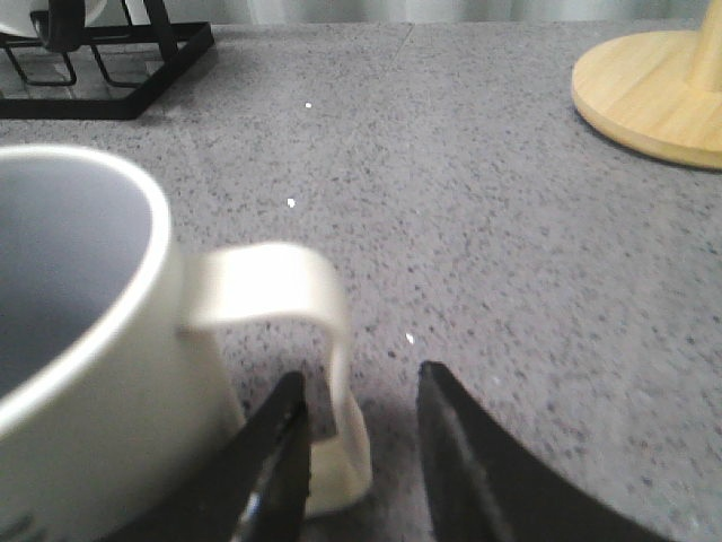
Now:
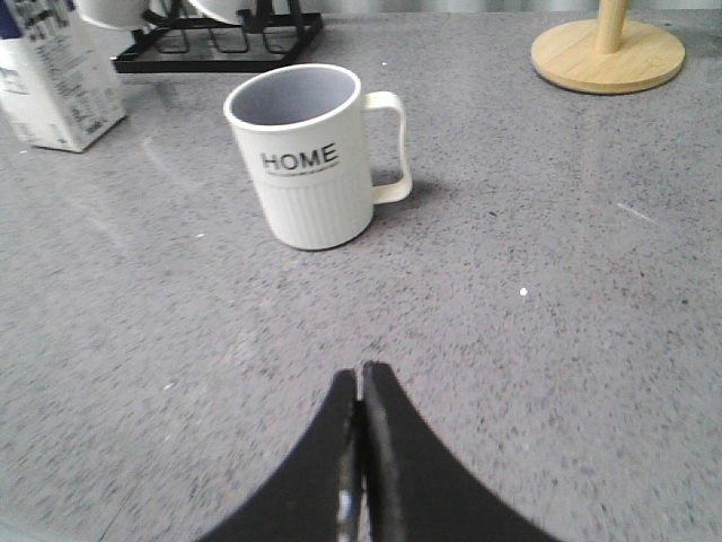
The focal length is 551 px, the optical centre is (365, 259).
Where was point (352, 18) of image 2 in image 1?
[260, 31]
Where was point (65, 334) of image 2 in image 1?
out of view
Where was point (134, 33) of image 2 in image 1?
out of view
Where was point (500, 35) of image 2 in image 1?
[500, 58]
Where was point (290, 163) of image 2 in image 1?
out of view
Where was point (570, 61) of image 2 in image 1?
[655, 105]
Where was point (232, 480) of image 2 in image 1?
out of view
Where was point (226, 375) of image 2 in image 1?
out of view
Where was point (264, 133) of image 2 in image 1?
out of view
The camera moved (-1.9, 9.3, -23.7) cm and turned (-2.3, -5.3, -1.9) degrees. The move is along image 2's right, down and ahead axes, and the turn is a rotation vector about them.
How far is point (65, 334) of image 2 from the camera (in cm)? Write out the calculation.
Same point in image 1: out of view, so can't triangulate
Depth ≈ 33.7 cm
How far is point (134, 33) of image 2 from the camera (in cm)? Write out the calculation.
Same point in image 1: out of view, so can't triangulate
Depth ≈ 66.7 cm
